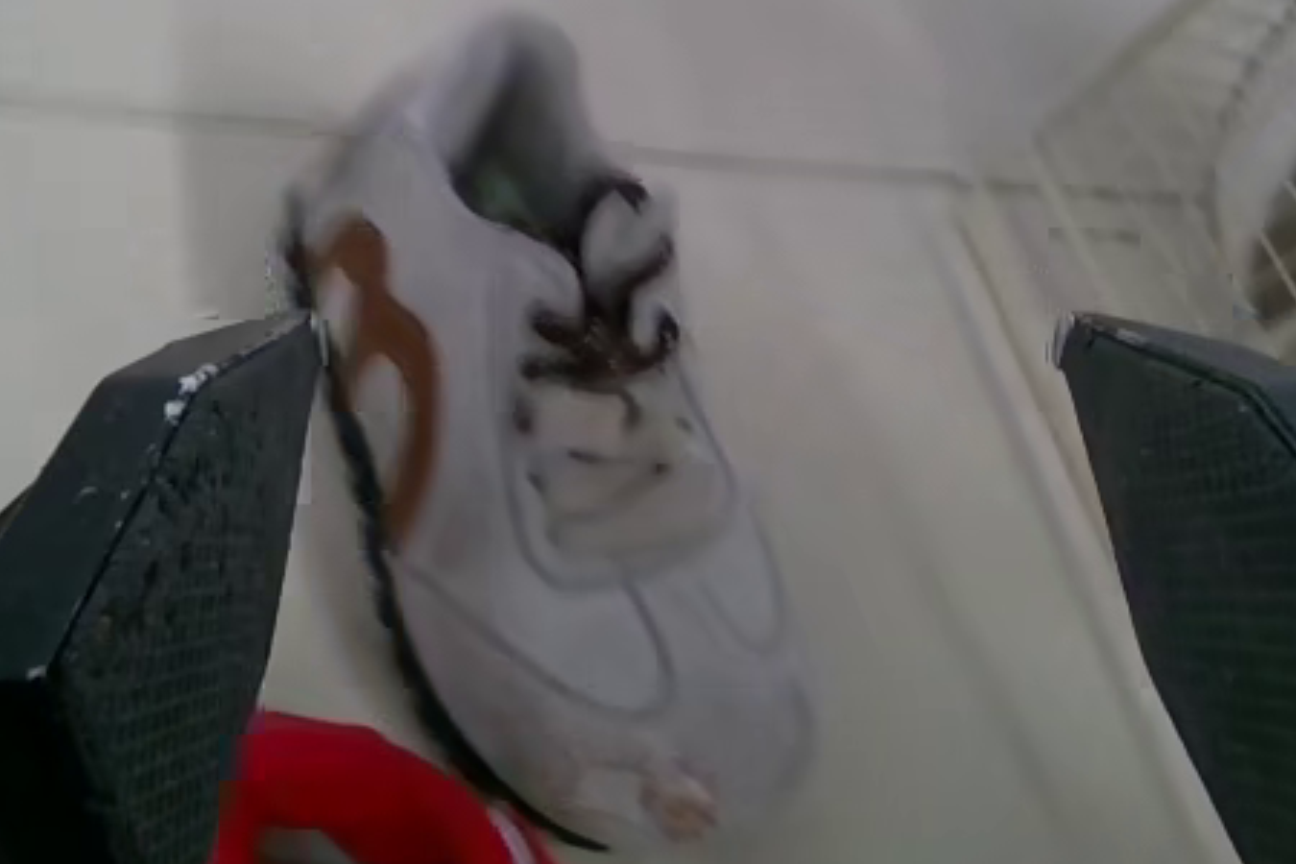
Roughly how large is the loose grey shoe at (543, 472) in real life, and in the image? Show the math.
True size ≈ 15.3 cm
Edges: (428, 65), (649, 843)
Apparent size = √((649 − 428)² + (843 − 65)²) = 809 px
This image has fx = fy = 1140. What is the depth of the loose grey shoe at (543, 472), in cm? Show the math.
Distance from the camera = focal length × true size ÷ apparent size = 1140 × 15.3 ÷ 809 = 21.6 cm
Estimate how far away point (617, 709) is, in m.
0.197
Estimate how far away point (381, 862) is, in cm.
16.9
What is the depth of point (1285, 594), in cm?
7.0
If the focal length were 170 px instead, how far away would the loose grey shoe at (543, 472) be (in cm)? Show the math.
Distance from the camera = focal length × true size ÷ apparent size = 170 × 15.3 ÷ 809 = 3.2 cm
